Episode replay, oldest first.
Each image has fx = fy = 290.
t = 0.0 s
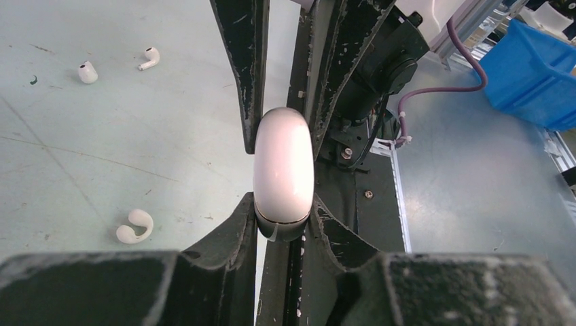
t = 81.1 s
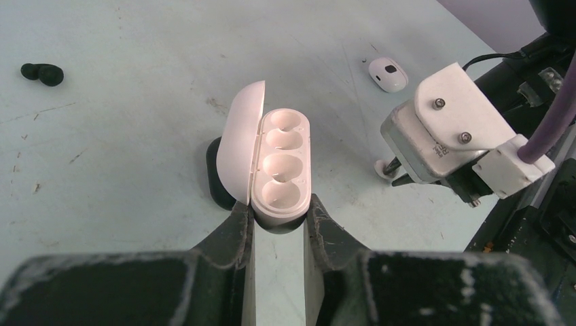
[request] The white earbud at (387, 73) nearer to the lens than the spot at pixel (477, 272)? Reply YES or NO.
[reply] NO
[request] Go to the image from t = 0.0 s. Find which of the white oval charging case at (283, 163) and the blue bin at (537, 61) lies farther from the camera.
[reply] blue bin
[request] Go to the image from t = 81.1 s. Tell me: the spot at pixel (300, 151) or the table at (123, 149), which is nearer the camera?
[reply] spot at pixel (300, 151)
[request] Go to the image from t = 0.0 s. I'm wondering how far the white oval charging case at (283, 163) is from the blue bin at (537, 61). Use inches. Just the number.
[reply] 24.9
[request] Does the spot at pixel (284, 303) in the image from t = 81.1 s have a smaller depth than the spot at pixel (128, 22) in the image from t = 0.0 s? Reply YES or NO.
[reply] YES
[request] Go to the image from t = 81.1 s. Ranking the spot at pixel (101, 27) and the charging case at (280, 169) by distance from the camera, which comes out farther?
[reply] spot at pixel (101, 27)
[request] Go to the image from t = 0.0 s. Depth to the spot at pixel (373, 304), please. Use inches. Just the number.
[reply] 1.2
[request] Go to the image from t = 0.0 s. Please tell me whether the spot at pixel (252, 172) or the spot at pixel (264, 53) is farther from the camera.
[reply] spot at pixel (252, 172)
